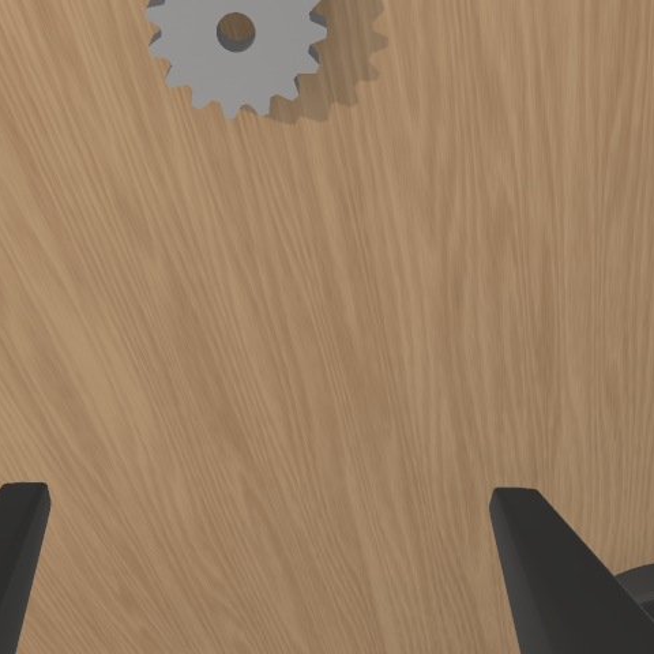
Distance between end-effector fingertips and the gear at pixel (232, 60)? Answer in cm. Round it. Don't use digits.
eighteen centimetres
